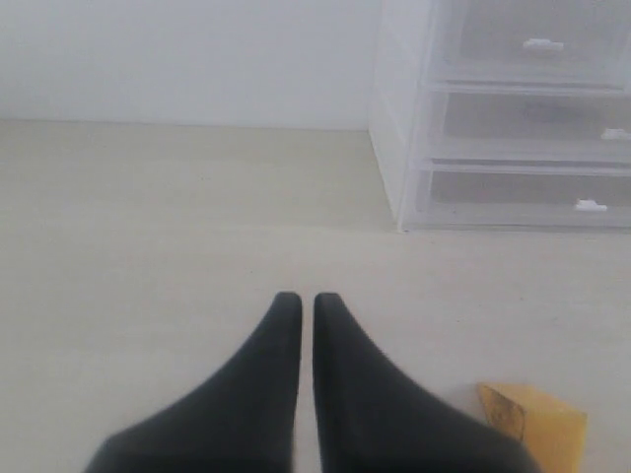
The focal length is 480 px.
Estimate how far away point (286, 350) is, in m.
0.087
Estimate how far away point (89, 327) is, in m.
0.359
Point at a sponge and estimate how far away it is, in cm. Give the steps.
Pixel: (536, 428)
Endpoints: (479, 398), (583, 452)
Size in the image = sqrt((583 - 479)**2 + (452 - 398)**2) = 117 px
Actual size ~ 6.7 cm
Distance from the camera = focal length * actual size / size in the image = 480 * 6.7 / 117 = 27.5 cm
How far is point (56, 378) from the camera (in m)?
0.321
